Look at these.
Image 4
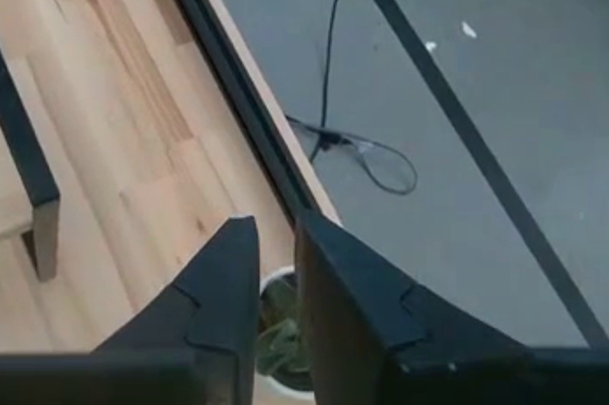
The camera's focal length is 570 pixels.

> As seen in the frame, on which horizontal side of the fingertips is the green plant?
right
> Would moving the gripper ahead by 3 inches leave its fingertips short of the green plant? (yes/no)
yes
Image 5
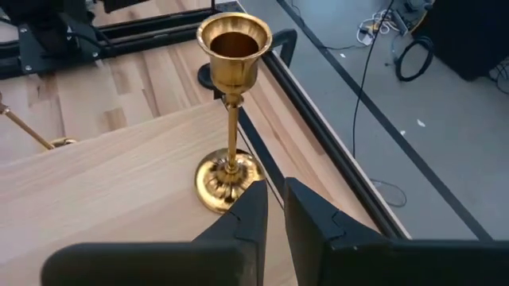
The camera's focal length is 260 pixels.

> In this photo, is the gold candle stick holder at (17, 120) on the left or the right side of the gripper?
left
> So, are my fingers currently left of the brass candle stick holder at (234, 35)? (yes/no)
no
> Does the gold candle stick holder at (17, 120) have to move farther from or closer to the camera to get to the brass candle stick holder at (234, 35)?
closer
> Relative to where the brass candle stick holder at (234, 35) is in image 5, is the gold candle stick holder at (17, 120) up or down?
down
